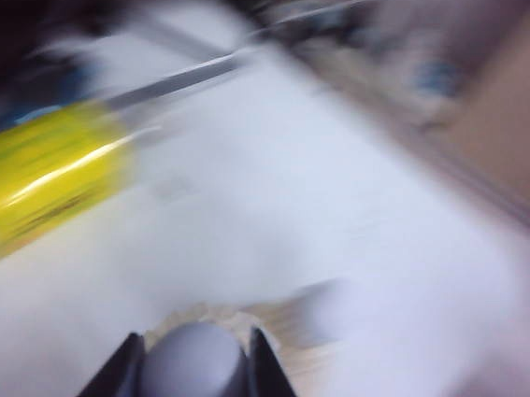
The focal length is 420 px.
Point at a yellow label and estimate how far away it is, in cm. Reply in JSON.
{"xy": [13, 184], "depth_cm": 22.5}
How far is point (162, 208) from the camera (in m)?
0.303
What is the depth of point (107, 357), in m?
0.237
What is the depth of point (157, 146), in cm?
33.8
